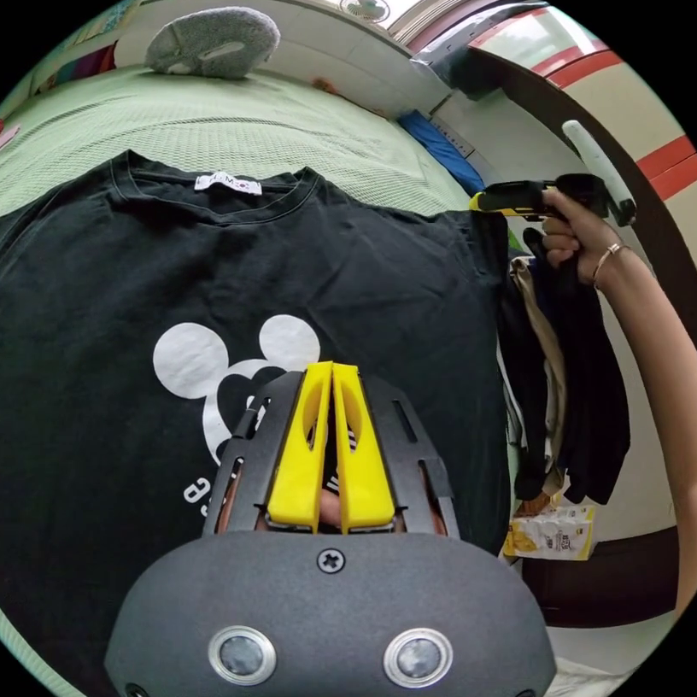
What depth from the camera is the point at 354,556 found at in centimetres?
4.3

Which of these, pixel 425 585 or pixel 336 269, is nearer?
pixel 425 585

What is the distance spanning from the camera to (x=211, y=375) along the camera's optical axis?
0.142 m

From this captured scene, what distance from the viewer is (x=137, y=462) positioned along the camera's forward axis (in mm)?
95

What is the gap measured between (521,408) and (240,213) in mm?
451

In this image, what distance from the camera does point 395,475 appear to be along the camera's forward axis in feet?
0.229

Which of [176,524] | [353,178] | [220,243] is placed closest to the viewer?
[176,524]

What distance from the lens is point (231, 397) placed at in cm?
14.5

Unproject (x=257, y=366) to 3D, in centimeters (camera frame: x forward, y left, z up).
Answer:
(16.3, 6.4, -1.1)

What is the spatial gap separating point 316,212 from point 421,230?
20.1cm

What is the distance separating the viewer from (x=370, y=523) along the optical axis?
0.057 m

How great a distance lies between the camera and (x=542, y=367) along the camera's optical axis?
0.308 m

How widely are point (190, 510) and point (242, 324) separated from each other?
13.2 cm

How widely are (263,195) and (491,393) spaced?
1.231ft

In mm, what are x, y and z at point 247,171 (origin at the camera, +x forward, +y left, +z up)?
(231, 115, 215)

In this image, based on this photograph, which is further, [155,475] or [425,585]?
[155,475]

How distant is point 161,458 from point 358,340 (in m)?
0.182

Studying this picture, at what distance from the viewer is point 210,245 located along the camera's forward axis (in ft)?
0.546

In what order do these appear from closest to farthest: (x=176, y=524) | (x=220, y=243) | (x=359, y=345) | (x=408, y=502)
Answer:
(x=408, y=502)
(x=176, y=524)
(x=220, y=243)
(x=359, y=345)

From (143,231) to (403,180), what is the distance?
0.527 m

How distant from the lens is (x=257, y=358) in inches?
6.49

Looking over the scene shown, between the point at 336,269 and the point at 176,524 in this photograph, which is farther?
the point at 336,269

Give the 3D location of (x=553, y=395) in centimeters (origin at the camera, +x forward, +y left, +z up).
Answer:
(29.4, -32.1, -6.2)
